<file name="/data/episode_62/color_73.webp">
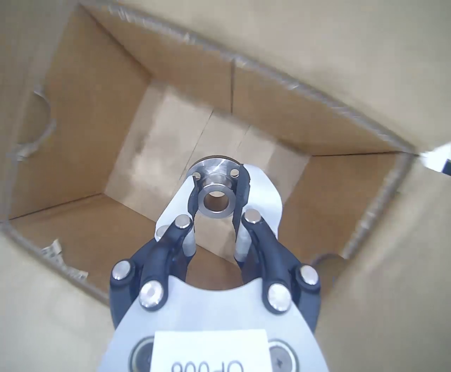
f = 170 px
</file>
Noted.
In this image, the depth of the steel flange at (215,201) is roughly 13.7 cm.
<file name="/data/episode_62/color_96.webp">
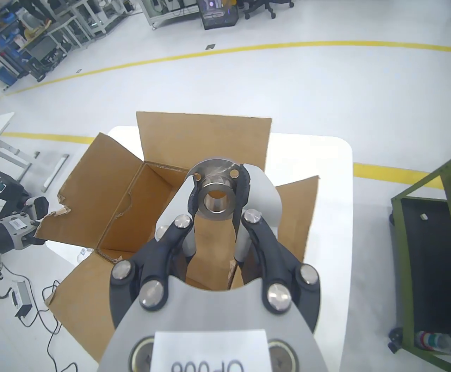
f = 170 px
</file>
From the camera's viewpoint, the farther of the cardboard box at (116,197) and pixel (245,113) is pixel (245,113).
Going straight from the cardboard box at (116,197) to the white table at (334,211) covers 53.1 cm.
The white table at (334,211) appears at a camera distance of 40.8 cm.
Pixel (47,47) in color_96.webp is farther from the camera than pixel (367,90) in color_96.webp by 187.4 cm.
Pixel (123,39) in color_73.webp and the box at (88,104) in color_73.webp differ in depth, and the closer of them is pixel (123,39) in color_73.webp.
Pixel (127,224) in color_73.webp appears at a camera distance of 25.8 cm.
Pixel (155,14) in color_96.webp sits 262.3 cm from the camera.
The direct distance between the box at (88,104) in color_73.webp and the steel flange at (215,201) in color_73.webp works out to 19.7 cm.
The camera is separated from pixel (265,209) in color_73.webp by 9.7 cm.
